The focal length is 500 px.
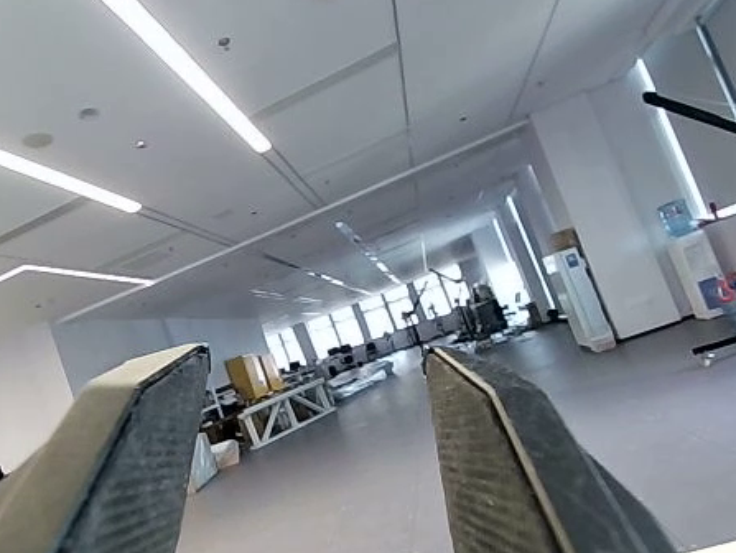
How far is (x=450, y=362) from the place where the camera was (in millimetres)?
85

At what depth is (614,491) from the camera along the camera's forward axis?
0.058 meters

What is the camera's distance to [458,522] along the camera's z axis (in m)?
0.079

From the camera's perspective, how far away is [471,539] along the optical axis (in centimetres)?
7.3

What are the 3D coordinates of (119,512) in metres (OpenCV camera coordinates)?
(-0.031, 0.030, 0.059)

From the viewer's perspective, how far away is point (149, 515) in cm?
6.7

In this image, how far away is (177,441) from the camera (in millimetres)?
79

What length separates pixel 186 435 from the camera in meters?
0.084

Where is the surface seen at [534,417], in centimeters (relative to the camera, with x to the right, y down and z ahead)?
(2.2, 1.9, 6.7)

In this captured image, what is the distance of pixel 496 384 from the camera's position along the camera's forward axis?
0.073 metres

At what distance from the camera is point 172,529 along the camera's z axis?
76 mm

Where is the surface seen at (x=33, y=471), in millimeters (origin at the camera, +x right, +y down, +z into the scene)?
(-39, 23, 54)
